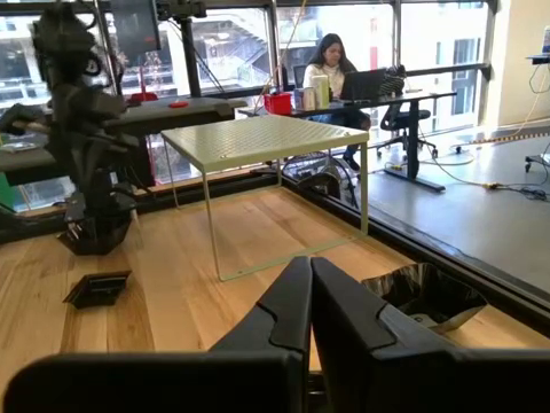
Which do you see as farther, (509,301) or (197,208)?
(197,208)

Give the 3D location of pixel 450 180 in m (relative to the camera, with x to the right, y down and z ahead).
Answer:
(1.573, -0.231, 3.301)

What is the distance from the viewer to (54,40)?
0.48 metres

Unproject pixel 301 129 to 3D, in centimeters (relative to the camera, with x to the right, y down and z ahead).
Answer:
(4.2, -11.9, 57.5)

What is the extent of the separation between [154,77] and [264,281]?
11.258 ft

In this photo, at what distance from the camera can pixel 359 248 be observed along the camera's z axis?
51.1 cm

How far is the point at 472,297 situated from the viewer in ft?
1.10

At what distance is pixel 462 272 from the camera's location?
0.40m

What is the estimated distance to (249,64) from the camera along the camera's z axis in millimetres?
3775

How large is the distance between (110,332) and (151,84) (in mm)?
3455

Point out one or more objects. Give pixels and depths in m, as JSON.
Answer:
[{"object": "dish", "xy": [426, 294], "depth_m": 0.379}]

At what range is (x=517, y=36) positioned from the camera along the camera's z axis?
446.0cm

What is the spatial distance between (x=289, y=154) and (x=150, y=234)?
0.993 ft

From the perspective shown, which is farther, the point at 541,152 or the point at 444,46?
the point at 444,46

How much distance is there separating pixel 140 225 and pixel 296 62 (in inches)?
140.25

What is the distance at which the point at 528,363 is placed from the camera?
35 millimetres

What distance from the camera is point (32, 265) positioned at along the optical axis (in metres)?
0.55
